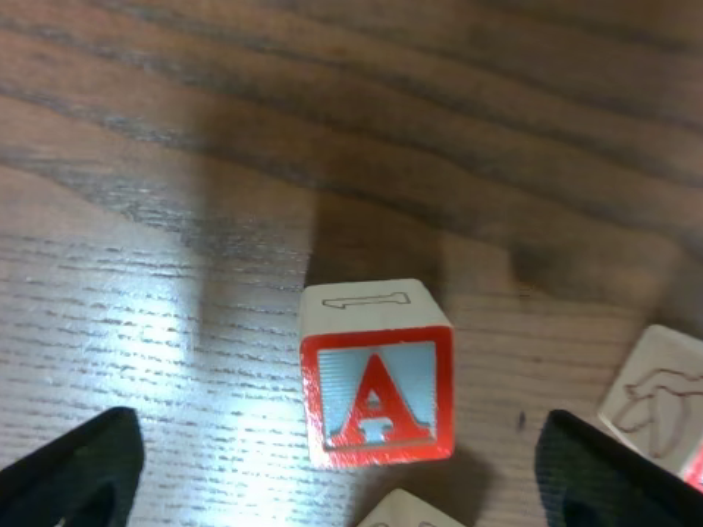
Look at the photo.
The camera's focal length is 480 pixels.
Tell me if point (364, 159) is nearer to the camera than 140 millimetres. True or false?
true

Give me the depth of point (374, 282).
About 115 millimetres from the camera.

Distance of point (79, 257) from the lens?
It's roughly 111 millimetres from the lens.

